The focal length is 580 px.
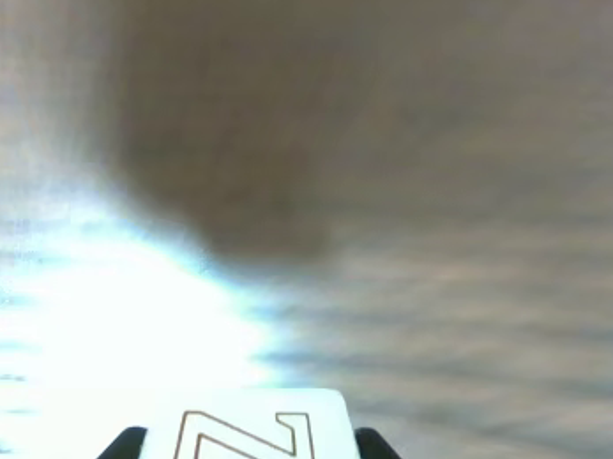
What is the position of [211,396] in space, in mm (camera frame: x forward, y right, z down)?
(86, -15, 26)

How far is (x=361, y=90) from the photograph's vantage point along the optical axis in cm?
13.6

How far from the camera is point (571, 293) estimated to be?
0.156 m

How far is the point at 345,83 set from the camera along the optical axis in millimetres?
135

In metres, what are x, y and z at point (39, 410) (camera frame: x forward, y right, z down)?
(0.142, -0.070, 0.048)

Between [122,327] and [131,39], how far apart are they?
0.226 ft

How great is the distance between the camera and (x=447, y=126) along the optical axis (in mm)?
141

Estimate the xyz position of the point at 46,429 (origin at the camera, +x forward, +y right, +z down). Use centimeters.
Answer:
(14.4, -6.9, 5.3)

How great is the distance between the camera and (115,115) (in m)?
0.129

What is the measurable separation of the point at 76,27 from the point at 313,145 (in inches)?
2.34

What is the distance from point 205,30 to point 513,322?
0.106m

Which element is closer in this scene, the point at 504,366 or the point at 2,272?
the point at 2,272

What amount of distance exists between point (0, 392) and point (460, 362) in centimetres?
12.1

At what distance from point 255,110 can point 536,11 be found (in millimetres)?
67

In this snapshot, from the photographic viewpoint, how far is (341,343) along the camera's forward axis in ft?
0.492

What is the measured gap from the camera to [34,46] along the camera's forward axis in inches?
4.84

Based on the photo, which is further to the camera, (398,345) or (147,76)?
(398,345)

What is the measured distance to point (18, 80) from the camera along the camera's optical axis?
0.124 m

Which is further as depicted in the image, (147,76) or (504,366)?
(504,366)

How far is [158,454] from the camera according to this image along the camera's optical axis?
0.073 metres
